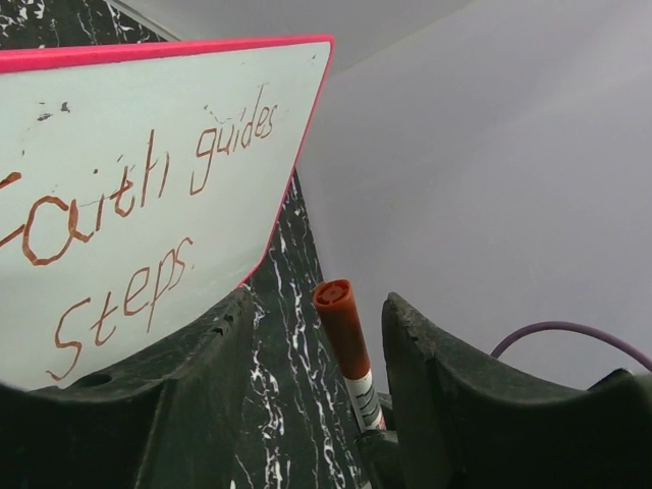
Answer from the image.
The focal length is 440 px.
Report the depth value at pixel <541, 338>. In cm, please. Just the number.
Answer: 66.8
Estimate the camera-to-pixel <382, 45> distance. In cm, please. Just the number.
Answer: 83.4
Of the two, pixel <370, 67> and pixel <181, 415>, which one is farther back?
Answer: pixel <370, 67>
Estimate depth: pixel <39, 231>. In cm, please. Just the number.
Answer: 18.8
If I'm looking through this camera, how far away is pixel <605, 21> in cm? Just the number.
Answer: 66.7
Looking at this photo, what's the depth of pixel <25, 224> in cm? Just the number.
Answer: 18.0
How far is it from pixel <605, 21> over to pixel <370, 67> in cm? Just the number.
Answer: 38.6
